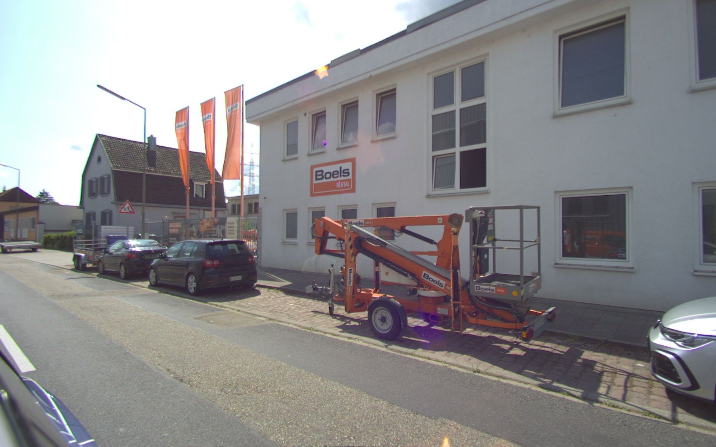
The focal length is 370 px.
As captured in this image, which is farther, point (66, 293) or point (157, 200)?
point (157, 200)

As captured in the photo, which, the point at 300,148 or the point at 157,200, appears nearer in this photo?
the point at 300,148

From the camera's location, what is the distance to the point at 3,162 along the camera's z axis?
40.7 metres

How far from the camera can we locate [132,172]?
33032mm

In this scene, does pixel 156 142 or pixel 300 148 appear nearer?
pixel 300 148

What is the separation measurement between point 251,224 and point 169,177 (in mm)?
25264

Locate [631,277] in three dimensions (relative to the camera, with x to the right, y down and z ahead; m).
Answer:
(4.76, 0.91, 6.33)

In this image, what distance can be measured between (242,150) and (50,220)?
109ft

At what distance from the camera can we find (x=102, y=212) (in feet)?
110

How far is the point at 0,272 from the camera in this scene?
13.1 meters

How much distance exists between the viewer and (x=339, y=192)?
36.5 ft

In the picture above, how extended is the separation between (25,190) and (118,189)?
42.5 meters

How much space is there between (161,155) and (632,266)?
3941 cm

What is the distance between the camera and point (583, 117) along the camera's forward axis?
6.85 metres

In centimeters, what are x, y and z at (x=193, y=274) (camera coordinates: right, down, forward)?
(-401, 127, 936)

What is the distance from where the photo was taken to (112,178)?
3172cm

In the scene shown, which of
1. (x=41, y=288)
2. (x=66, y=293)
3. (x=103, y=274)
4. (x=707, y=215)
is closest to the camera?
(x=707, y=215)

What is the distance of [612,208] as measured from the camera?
663cm

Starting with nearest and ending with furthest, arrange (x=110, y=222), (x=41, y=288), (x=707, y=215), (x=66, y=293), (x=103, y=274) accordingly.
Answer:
1. (x=707, y=215)
2. (x=66, y=293)
3. (x=41, y=288)
4. (x=103, y=274)
5. (x=110, y=222)

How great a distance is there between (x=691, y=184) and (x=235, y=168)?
15066 mm

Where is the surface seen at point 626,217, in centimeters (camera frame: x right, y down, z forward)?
(478, -8, 649)

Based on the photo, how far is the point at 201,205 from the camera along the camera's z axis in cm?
3714

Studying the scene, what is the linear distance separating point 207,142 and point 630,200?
1717 centimetres
